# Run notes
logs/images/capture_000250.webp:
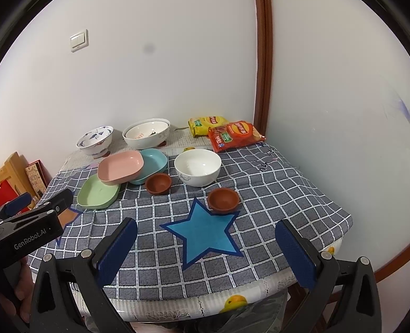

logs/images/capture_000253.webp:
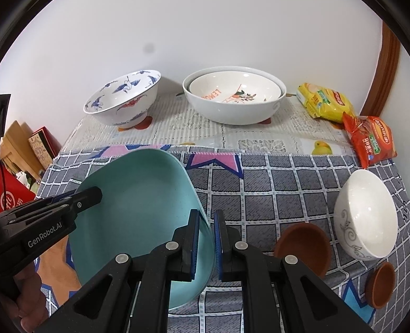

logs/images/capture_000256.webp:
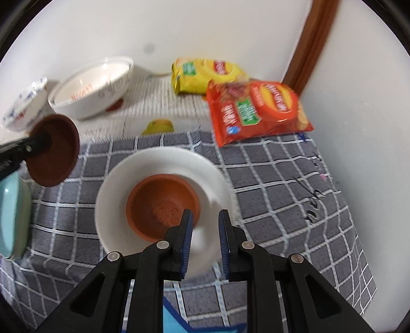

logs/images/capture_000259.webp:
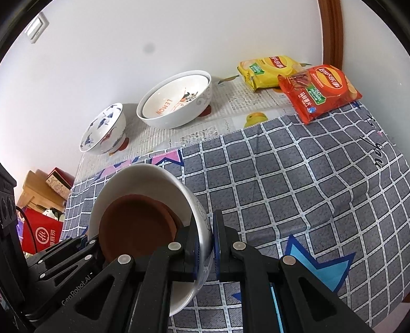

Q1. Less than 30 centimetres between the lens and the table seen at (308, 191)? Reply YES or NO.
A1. YES

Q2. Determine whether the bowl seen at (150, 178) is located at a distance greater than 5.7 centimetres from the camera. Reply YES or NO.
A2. YES

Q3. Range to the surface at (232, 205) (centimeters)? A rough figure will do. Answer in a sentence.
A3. The depth is 23 centimetres.

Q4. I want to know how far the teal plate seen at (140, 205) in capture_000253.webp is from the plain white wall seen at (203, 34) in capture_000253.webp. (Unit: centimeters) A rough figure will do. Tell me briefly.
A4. Estimated: 37 centimetres.

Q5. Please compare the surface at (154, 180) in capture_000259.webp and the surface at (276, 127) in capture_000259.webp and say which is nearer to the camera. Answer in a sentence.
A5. The surface at (154, 180) in capture_000259.webp is closer to the camera.

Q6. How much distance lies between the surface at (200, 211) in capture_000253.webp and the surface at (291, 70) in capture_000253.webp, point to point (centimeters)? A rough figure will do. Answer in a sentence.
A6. It's about 43 centimetres.

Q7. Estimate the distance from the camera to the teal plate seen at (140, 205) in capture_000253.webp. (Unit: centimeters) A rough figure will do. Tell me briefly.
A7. About 14 centimetres.

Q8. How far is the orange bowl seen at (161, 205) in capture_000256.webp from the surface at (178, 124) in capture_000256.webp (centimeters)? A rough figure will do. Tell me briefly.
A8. 14 centimetres or so.

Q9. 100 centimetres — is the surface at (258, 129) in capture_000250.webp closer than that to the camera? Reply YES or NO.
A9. YES

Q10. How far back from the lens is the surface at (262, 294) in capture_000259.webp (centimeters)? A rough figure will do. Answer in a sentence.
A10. I'd say 4 centimetres.

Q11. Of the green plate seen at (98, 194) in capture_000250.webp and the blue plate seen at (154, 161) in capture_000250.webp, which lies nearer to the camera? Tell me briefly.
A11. The green plate, I think.

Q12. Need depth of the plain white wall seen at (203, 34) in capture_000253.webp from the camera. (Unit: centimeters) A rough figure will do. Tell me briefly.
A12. Maybe 28 centimetres.

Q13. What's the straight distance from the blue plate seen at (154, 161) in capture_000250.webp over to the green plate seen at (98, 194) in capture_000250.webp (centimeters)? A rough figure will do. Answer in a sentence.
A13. The distance is about 21 centimetres.

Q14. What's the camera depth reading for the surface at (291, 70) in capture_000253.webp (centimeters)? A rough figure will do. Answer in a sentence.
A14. That's 33 centimetres.

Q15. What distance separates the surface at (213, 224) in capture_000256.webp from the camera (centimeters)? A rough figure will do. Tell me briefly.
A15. Roughly 14 centimetres.

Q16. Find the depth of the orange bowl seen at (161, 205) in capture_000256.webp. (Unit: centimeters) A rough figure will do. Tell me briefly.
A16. Close to 16 centimetres.

